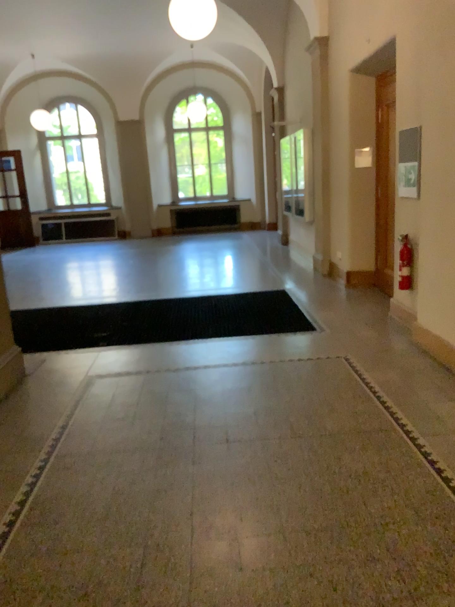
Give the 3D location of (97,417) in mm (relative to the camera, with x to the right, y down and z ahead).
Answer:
(-860, 801, 3393)

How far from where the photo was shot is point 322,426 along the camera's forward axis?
3078 millimetres

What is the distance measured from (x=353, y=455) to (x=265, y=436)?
522 millimetres

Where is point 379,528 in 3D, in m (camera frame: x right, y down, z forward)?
(0.65, 0.99, 2.18)

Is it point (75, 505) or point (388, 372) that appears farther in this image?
point (388, 372)

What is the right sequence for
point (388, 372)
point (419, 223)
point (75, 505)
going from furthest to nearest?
point (419, 223)
point (388, 372)
point (75, 505)

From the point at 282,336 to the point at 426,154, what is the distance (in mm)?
1984

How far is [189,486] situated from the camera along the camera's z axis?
101 inches

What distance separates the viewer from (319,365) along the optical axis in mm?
4043

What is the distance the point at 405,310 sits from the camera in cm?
455

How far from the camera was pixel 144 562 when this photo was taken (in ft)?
6.81

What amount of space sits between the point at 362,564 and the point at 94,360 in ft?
9.98

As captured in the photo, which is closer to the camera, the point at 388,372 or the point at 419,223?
the point at 388,372

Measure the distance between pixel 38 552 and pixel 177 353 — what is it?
248 cm

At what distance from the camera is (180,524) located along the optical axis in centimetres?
229

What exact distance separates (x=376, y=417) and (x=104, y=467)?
1647mm

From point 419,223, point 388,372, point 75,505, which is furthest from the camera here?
point 419,223

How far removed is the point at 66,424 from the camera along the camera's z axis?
3.32 m

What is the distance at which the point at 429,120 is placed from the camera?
12.4 feet

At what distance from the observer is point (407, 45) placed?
12.8 ft

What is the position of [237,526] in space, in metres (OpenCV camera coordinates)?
(0.05, 1.01, 2.25)

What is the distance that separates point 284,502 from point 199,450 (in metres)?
0.67
